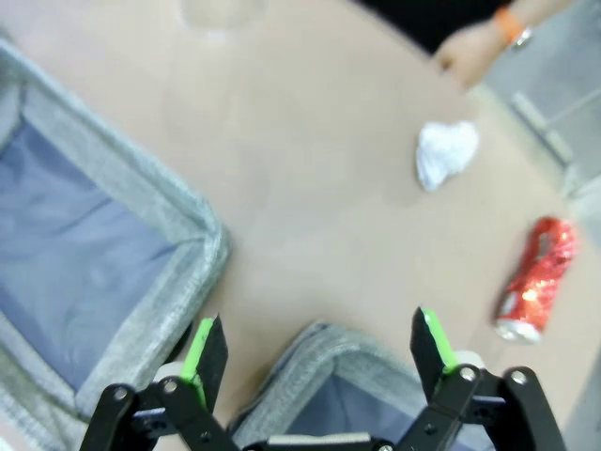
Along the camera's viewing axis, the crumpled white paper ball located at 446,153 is 29.1 cm out.
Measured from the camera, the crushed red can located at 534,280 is 27.6 cm away.
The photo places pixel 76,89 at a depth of 26.7 cm.
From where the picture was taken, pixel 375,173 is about 30.1 cm away.
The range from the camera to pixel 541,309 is 26.8 cm.
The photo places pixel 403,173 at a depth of 30.6 cm.
